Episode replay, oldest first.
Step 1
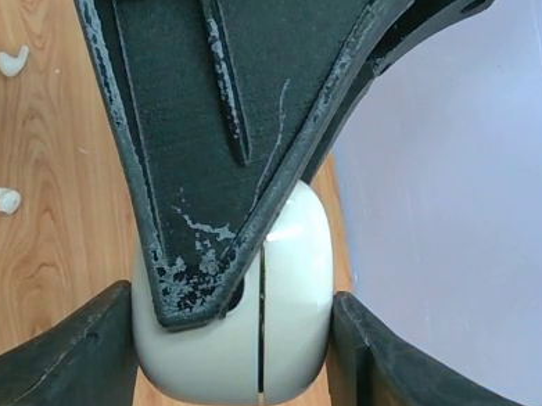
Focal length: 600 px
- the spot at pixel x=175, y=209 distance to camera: 4.7 in
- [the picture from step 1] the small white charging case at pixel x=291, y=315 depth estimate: 4.9 in
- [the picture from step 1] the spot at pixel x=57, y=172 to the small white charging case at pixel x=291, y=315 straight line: 14.5 in
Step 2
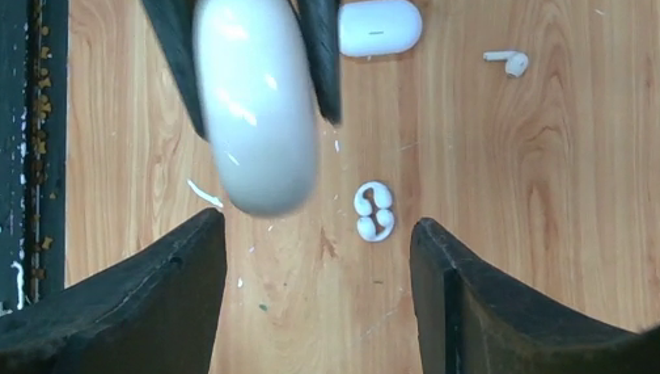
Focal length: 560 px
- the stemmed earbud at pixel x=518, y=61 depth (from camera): 15.8 in
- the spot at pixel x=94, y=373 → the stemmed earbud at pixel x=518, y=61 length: 15.2 in
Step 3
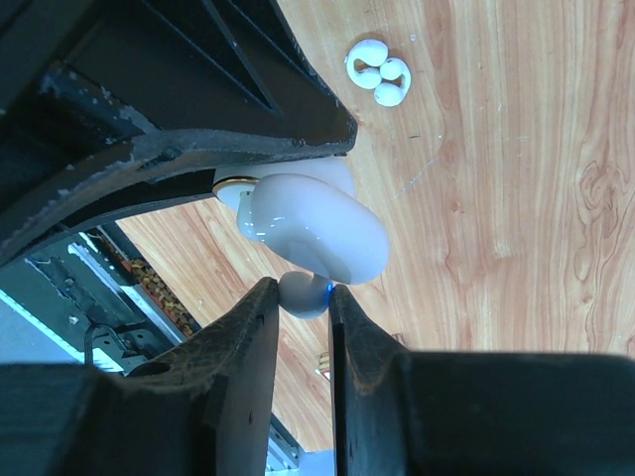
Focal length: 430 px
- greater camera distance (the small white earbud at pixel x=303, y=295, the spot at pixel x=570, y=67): the spot at pixel x=570, y=67
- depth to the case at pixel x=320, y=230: 4.2 in
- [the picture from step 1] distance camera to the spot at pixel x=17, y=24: 17.7 in
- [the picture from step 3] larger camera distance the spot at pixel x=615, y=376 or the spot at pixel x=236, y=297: the spot at pixel x=236, y=297
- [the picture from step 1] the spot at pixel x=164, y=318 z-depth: 4.7 in
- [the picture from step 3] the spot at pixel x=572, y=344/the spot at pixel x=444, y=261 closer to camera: the spot at pixel x=444, y=261
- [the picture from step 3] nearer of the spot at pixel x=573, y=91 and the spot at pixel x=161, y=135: the spot at pixel x=161, y=135
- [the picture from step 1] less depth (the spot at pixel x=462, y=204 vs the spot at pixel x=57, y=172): the spot at pixel x=57, y=172
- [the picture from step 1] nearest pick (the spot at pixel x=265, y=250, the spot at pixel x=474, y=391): the spot at pixel x=474, y=391
